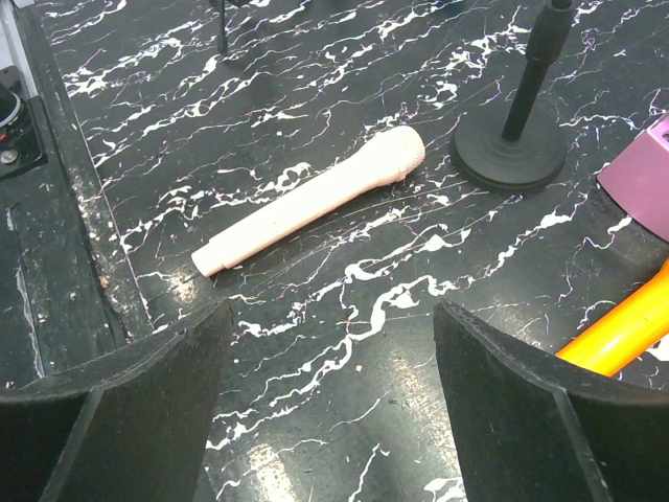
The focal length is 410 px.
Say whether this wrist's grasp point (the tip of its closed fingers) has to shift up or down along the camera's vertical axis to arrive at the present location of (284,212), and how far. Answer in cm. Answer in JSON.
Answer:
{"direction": "up", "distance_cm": 5.7}

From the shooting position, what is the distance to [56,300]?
386 millimetres

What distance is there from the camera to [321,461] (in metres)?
0.299

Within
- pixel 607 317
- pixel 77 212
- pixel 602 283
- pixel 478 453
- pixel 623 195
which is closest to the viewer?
pixel 478 453

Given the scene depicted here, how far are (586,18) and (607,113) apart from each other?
0.155 metres

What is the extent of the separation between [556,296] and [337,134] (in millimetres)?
266

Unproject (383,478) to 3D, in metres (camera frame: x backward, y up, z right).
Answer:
(-0.290, -0.159, 0.034)

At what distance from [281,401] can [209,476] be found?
74 millimetres

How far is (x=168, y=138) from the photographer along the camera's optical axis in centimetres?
46.5

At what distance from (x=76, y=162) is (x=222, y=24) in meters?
0.258

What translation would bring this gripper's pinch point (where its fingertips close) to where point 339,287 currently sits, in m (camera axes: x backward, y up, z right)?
(-0.211, -0.008, 0.005)

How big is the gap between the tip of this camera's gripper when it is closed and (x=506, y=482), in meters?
0.079

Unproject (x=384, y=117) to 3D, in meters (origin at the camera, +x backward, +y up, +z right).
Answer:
(-0.445, 0.150, 0.053)

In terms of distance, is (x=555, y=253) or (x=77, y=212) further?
(x=77, y=212)

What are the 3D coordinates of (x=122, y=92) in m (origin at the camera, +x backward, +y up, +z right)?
(-0.510, 0.204, -0.267)

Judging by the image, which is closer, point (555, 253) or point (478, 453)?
point (478, 453)

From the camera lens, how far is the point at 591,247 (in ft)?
1.159

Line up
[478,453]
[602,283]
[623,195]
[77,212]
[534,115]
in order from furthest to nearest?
[77,212]
[534,115]
[623,195]
[602,283]
[478,453]

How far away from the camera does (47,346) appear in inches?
14.32

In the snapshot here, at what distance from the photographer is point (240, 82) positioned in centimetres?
49.5

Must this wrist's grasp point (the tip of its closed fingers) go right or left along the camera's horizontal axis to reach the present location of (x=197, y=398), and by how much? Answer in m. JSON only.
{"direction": "left", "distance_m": 0.037}

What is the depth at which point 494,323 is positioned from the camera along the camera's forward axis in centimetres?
33.2

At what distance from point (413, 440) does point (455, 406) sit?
199mm

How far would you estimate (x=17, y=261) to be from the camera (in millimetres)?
410

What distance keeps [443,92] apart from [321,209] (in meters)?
0.211

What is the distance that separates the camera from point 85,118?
49.5 centimetres
